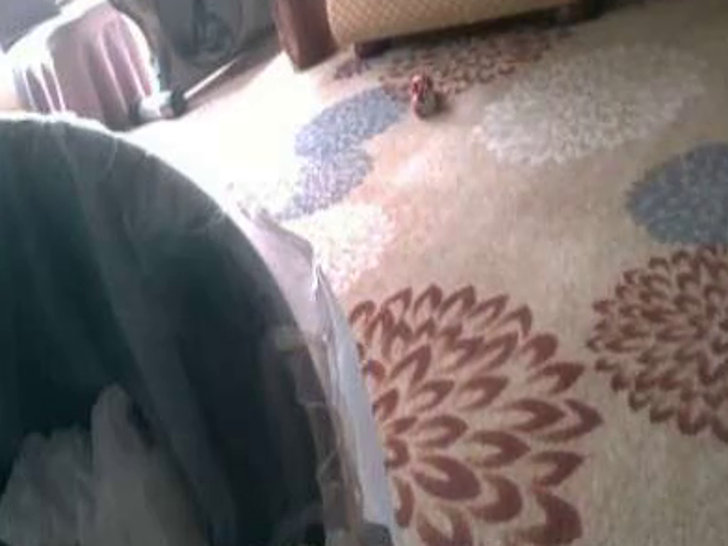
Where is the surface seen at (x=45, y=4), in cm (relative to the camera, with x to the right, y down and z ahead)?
(-156.2, -98.4, 289.7)

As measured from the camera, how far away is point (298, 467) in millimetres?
184

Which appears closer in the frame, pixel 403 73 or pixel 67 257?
pixel 67 257

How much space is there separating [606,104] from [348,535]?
47.73 inches

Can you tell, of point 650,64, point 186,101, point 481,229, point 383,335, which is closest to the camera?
point 383,335

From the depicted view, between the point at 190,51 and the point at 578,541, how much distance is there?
2.464m

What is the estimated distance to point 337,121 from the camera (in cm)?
172.8

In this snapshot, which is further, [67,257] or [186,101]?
[186,101]

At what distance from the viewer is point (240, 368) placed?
194mm

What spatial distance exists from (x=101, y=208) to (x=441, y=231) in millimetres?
931

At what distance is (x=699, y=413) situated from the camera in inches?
25.34

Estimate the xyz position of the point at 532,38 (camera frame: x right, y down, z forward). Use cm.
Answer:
(43.3, -45.7, 165.9)

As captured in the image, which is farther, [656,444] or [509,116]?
[509,116]

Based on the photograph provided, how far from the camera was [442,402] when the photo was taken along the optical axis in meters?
0.779

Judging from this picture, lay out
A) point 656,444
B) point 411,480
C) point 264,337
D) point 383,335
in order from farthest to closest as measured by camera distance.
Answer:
1. point 383,335
2. point 411,480
3. point 656,444
4. point 264,337

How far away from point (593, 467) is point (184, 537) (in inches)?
20.78

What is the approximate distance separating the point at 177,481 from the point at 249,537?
0.102 ft

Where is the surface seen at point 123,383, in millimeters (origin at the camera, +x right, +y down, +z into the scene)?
(-89, 30, 213)

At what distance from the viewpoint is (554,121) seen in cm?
126.6

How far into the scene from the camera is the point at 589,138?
1.163 metres

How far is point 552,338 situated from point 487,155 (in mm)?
514

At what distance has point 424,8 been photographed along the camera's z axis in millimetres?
1828

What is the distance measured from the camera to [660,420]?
2.146ft
